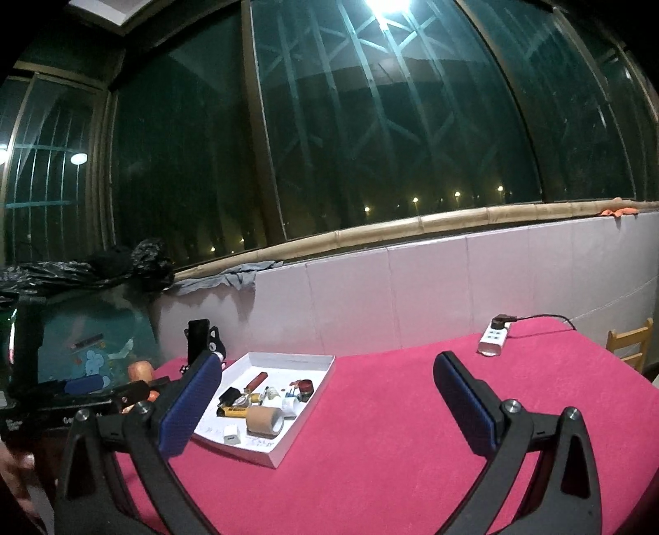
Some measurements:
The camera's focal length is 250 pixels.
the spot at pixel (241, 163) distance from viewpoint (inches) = 29.0
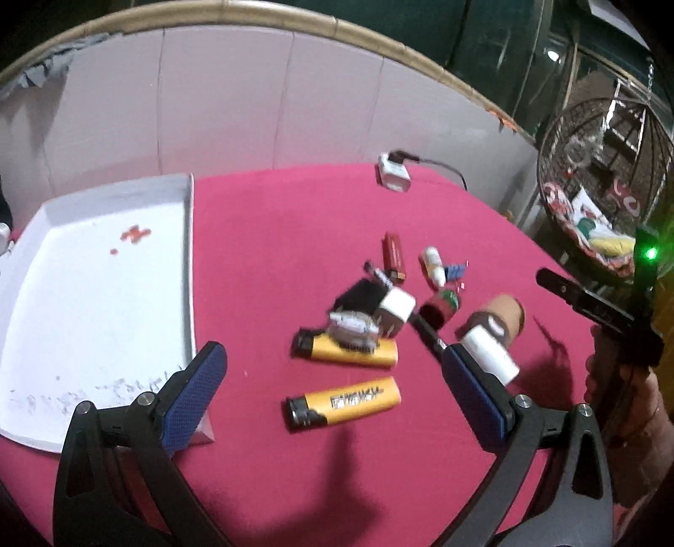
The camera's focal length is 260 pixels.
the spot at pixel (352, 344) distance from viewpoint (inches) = 7.2
